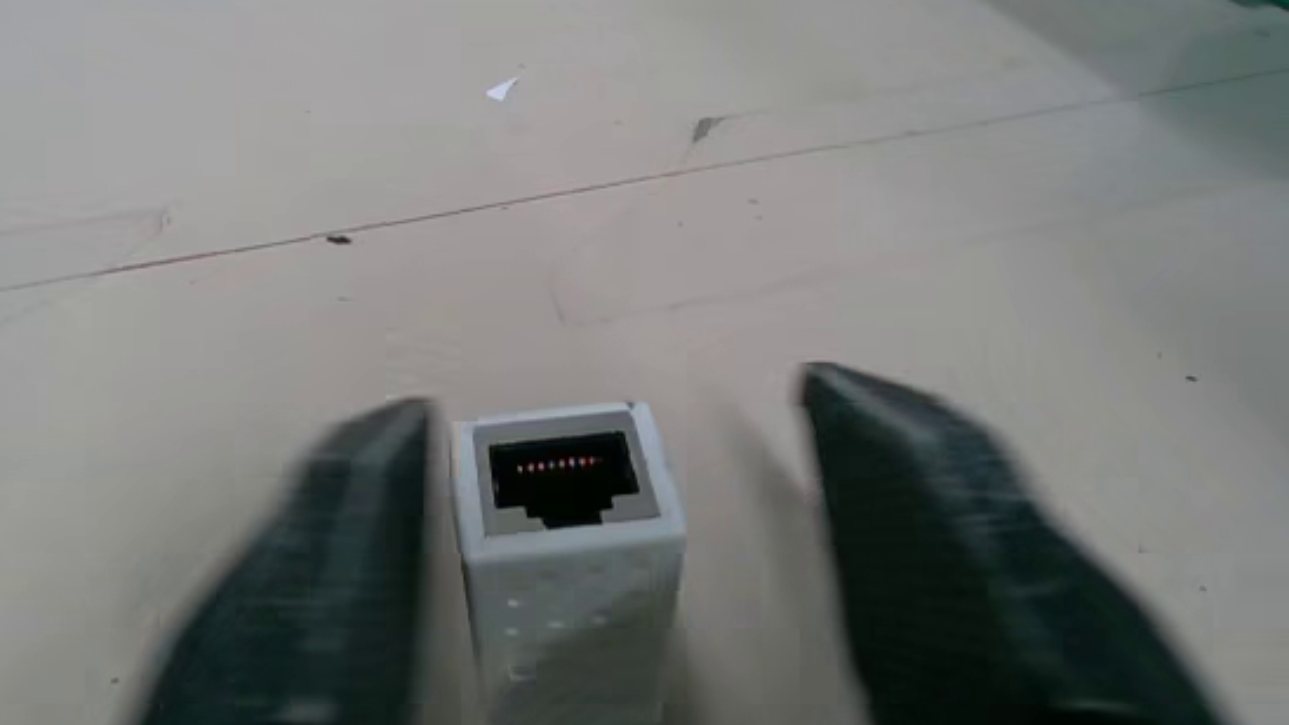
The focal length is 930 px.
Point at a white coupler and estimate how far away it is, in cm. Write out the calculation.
Position in the image: (568, 566)
Edge pixels: (467, 587), (683, 558)
Size in the image = sqrt((683 - 467)^2 + (587 - 558)^2) = 218 px
Physical size ≈ 2.0 cm
Depth = focal length * physical size / size in the image = 930 * 2.0 / 218 = 8.5 cm
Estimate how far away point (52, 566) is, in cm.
11.4
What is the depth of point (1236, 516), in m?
0.115
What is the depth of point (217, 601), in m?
0.071
